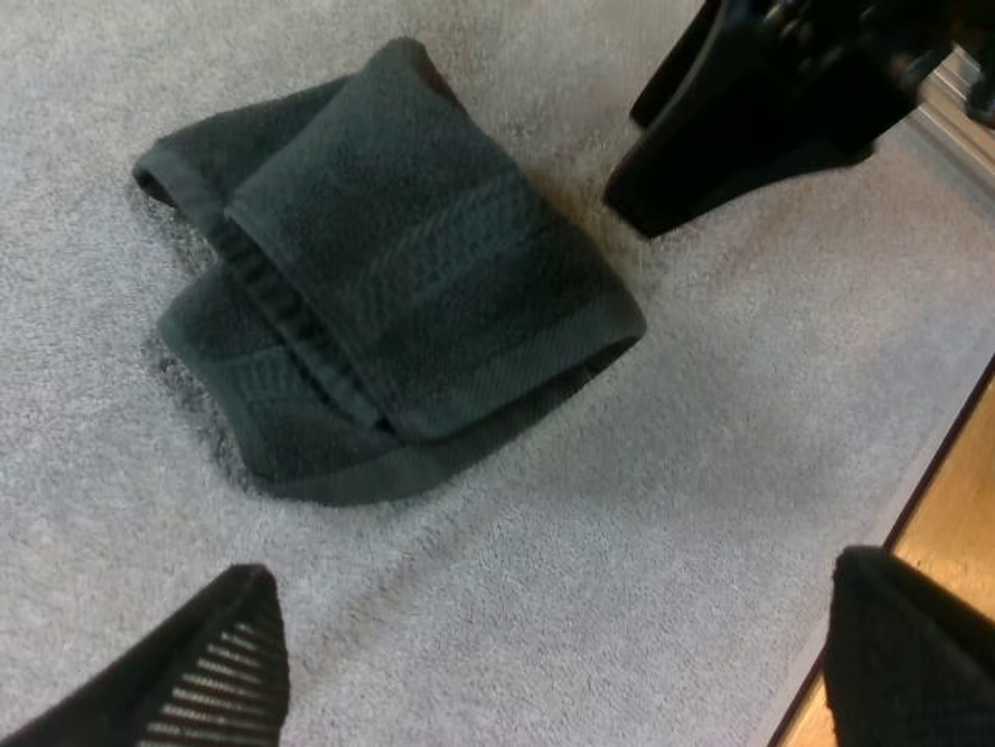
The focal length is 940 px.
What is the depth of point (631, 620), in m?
0.355
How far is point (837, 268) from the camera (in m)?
0.472
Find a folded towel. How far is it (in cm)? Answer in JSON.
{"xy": [391, 273], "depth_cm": 34.0}
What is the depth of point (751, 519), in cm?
39.3
